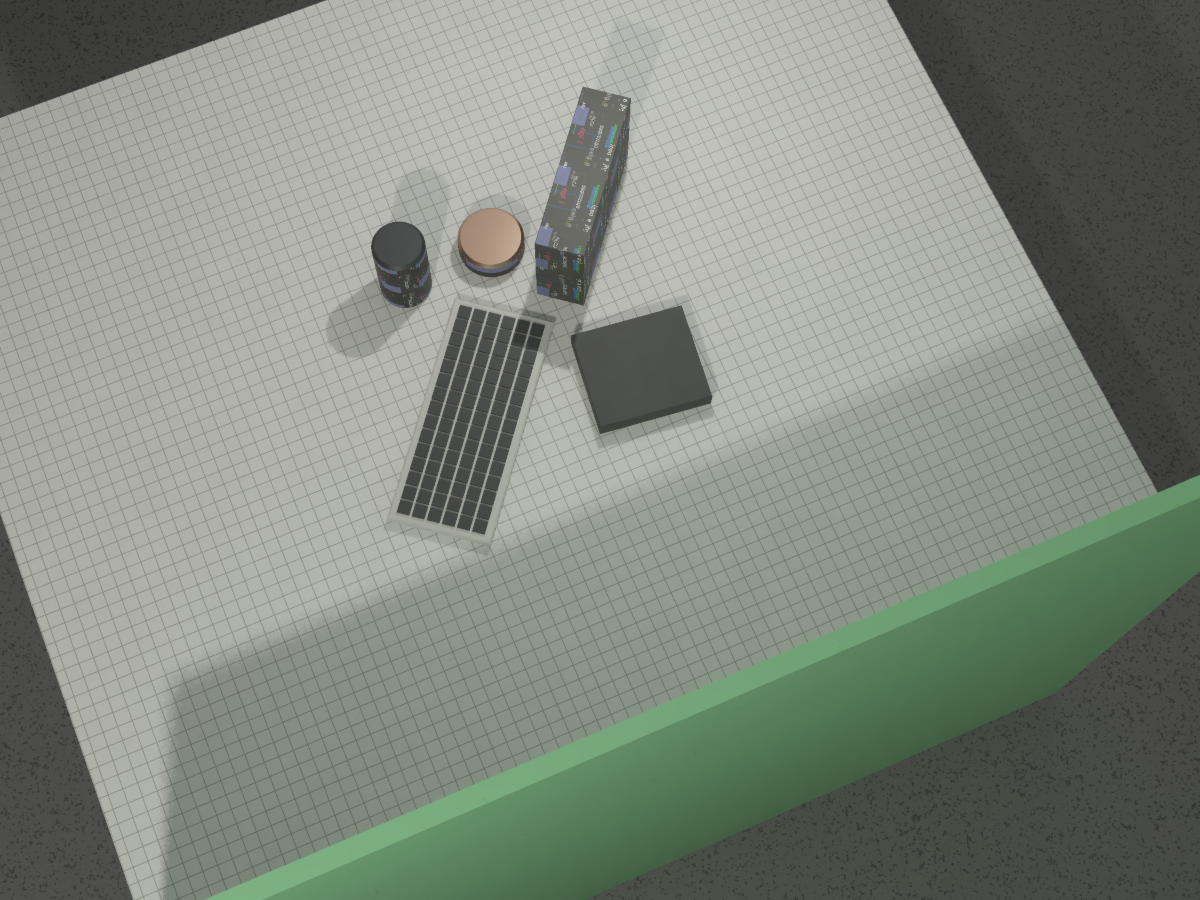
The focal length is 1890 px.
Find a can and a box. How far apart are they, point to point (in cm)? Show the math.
Can: pixel (402, 264), depth ≈ 228.6 cm
Box: pixel (582, 196), depth ≈ 228.6 cm
Gap across the image ≈ 23.3 cm
Depth gap = 228.6 − 228.6 = 0.0 cm
Distance = √(gap across the image² + depth gap²) = √(23.3² + 0.0²) = 23.3 cm
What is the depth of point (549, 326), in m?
2.379
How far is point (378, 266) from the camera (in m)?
2.300
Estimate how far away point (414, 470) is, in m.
2.315
